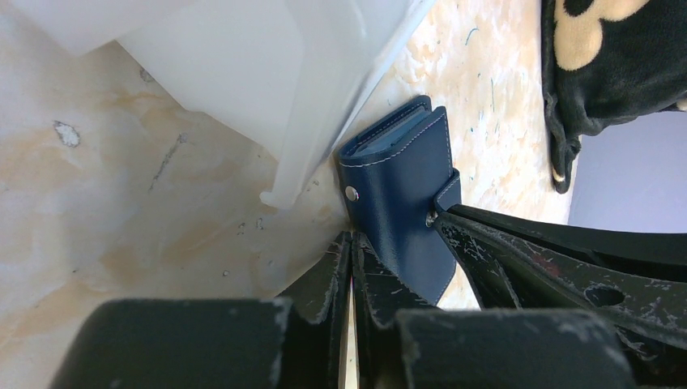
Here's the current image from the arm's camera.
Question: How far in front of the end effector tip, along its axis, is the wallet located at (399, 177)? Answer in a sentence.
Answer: Along the gripper's pointing direction, the wallet located at (399, 177) lies ahead of the fingertips by 0.016 m.

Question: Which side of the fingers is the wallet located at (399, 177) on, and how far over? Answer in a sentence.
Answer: The sideways correction needed to align the end effector with the wallet located at (399, 177) is 0.021 m to the right.

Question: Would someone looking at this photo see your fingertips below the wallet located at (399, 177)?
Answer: Yes.

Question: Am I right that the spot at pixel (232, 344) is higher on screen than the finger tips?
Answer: No.

